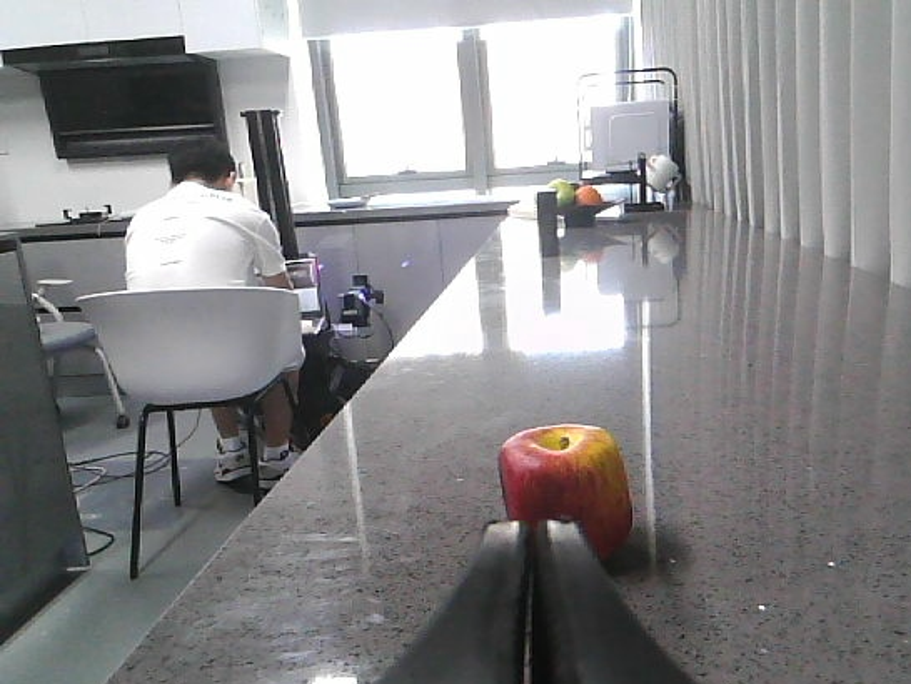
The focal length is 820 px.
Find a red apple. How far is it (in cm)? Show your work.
Pixel: (561, 471)
Endpoints: (506, 503), (626, 483)
Span in pixels = √((626 - 506)² + (503 - 483)²) = 122 px
Real span ≈ 6.0 cm
Distance from the camera = focal length · real span / span in pixels = 820 · 6.0 / 122 = 40.3 cm
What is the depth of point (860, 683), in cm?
31.8
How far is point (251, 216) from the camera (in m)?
2.45
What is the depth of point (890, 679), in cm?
31.8
